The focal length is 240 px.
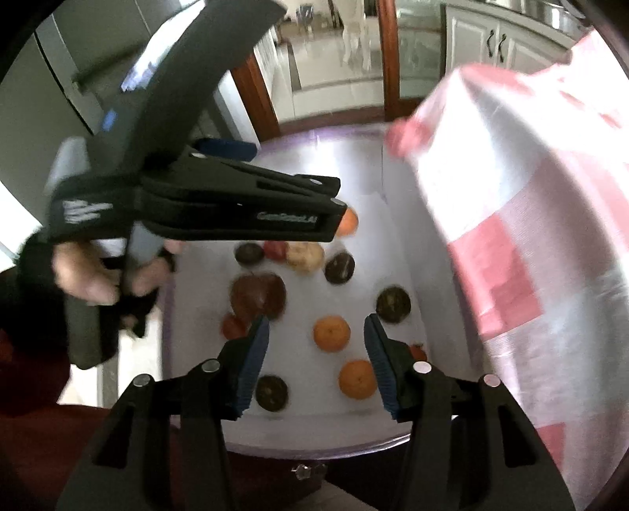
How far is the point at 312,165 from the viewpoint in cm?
31.1

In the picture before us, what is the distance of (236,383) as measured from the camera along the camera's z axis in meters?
0.069

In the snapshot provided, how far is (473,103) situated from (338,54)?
2.917 meters

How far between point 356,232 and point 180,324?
248 millimetres

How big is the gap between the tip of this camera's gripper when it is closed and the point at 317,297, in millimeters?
165

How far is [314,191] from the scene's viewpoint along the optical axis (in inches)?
4.49

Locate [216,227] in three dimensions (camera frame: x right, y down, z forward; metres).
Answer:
(-0.035, -0.012, 0.080)

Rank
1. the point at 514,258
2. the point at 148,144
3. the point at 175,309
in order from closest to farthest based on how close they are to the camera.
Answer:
the point at 148,144, the point at 514,258, the point at 175,309

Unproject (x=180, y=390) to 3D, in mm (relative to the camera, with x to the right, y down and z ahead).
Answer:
(-47, 45, 65)

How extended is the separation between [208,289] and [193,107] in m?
0.249

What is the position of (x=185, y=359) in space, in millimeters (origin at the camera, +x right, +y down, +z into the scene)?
(-131, 99, 203)

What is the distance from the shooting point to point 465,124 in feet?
0.332

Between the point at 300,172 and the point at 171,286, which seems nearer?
the point at 171,286

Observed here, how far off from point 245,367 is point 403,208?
0.253 meters

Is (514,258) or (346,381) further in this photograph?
(346,381)

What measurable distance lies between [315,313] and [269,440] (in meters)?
0.166

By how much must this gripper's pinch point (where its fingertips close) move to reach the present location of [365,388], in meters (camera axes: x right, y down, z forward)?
(0.047, 0.090, 0.084)

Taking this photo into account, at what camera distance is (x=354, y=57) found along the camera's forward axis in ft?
6.118

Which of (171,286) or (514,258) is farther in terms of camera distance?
(171,286)

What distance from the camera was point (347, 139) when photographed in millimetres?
277

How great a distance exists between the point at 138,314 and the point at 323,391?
205 mm

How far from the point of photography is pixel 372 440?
12.7 cm

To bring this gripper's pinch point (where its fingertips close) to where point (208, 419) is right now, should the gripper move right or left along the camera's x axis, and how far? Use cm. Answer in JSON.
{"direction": "left", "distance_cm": 3.0}

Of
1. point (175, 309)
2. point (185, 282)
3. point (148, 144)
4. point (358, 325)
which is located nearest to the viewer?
point (148, 144)

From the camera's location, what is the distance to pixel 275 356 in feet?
0.881

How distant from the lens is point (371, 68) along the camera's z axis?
1.675m

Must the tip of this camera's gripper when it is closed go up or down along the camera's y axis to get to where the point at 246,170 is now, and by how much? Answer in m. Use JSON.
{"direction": "up", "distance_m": 0.075}
